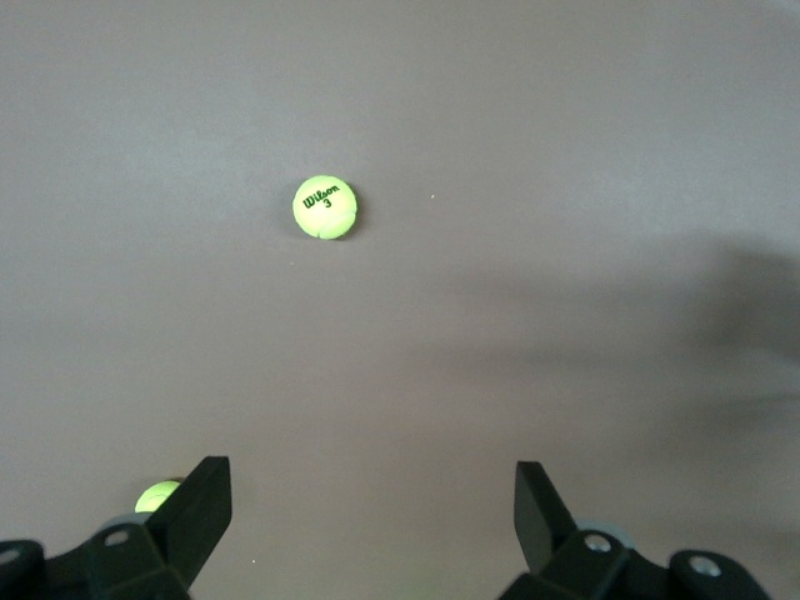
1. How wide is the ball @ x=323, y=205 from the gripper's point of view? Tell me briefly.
Width-wise, the ball @ x=323, y=205 comes in at 0.067 metres.
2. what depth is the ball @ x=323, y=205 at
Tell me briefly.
The z-distance from the camera to the ball @ x=323, y=205 is 0.506 metres.
